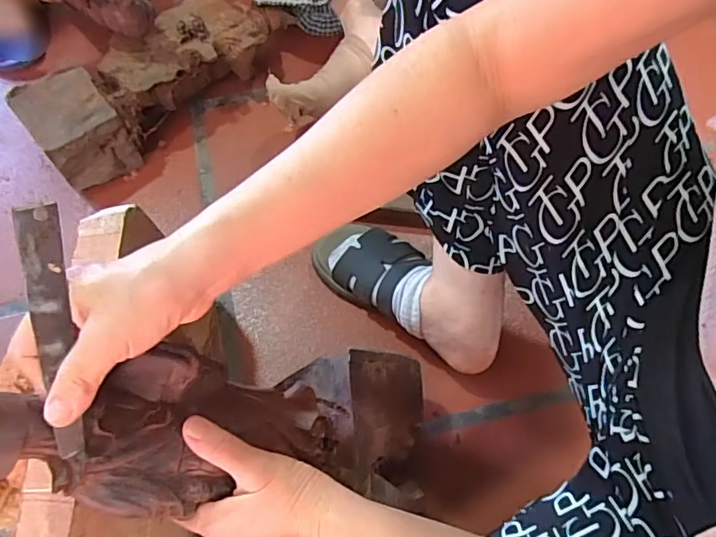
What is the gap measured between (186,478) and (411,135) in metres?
0.26

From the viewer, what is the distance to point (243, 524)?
349 millimetres

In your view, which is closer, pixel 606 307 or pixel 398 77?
pixel 398 77

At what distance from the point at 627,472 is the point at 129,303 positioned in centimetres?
33.0

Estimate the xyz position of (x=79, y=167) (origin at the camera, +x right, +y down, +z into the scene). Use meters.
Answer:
(-0.349, -0.126, 0.656)

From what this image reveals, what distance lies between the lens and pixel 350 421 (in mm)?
432

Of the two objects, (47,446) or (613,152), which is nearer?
(47,446)

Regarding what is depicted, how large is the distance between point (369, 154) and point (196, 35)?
1.702ft

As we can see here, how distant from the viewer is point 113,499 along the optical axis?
12.25 inches

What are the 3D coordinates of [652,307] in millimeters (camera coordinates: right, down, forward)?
(201, 27, 367)

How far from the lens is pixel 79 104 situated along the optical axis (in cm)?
64.8

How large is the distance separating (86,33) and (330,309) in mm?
606

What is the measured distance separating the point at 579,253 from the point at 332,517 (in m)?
0.25

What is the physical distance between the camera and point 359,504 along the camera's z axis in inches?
13.94

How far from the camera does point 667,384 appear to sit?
1.085 feet

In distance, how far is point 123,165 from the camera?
0.70 m

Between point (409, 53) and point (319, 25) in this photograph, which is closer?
point (409, 53)

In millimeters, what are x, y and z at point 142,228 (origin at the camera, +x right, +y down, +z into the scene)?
(-184, -34, 448)

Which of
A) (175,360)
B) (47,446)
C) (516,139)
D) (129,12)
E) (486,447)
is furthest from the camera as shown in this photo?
(129,12)

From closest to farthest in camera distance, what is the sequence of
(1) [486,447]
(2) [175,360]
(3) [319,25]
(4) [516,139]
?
(2) [175,360] → (4) [516,139] → (1) [486,447] → (3) [319,25]

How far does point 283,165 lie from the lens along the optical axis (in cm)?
29.3

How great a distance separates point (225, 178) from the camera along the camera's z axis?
0.72 m

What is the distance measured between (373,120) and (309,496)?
24.4 cm
